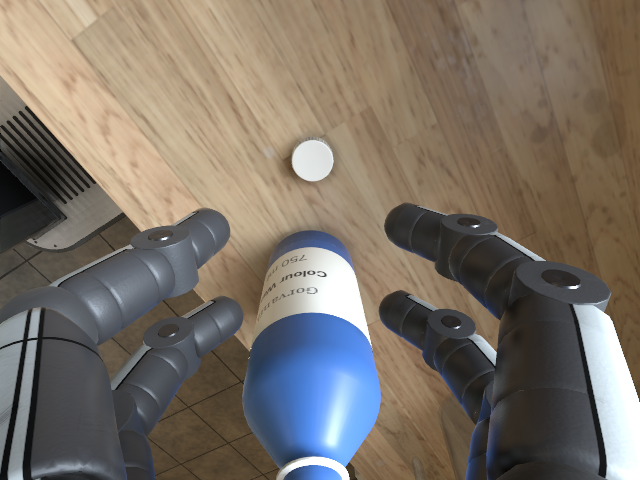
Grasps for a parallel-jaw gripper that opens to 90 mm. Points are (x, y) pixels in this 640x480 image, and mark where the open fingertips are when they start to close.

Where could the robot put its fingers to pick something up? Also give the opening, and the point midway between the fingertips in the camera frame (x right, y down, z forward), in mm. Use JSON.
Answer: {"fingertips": [[279, 158], [346, 155]], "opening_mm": 56, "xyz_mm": [-6, -69, 298]}

